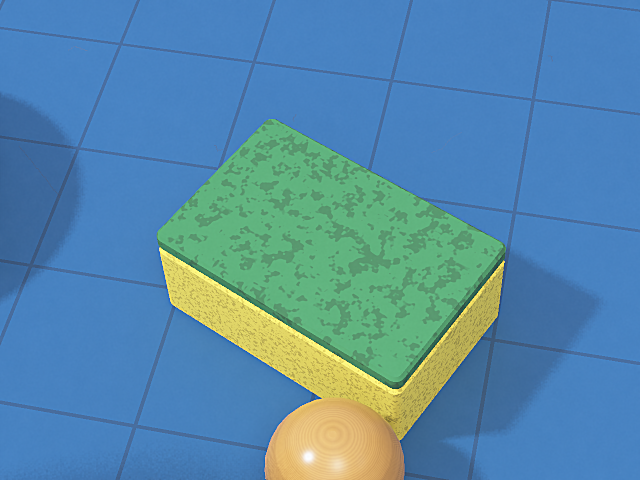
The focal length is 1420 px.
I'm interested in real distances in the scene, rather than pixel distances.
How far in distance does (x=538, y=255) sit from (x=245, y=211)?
0.10 m

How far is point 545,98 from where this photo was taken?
1.674ft

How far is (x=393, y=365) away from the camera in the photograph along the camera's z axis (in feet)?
1.32

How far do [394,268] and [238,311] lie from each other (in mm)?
50

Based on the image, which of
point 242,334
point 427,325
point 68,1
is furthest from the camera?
point 68,1

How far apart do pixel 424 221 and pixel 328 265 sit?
0.03 metres

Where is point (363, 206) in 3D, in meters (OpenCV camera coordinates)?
(0.013, -0.010, 0.436)

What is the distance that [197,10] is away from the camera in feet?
1.78

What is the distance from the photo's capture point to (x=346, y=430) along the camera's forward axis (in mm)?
389

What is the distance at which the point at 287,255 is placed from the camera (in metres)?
0.43

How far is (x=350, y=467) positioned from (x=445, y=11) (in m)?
0.22

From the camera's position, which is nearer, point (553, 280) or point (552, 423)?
point (552, 423)

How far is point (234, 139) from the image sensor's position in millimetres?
504

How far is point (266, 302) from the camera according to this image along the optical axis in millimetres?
417

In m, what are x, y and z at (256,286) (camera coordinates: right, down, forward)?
(-0.019, 0.014, 0.420)

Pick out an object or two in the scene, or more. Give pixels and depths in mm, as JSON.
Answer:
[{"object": "sponge", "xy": [332, 273], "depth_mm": 421}]

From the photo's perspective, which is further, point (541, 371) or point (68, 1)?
point (68, 1)

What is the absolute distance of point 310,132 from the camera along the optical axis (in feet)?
1.66
